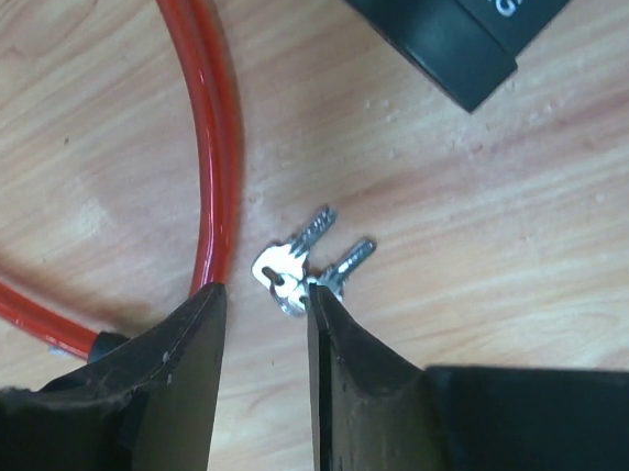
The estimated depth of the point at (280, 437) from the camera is 0.231 meters.
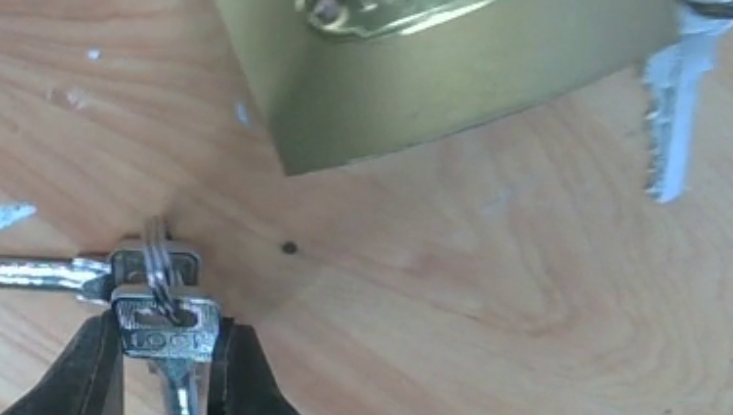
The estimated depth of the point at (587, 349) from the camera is 0.168 meters.
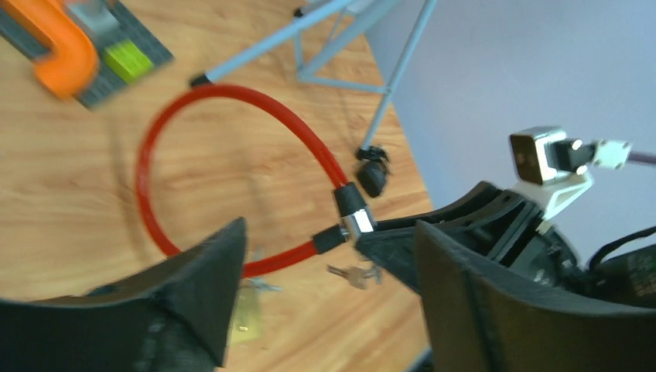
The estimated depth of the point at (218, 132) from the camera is 0.440 meters.
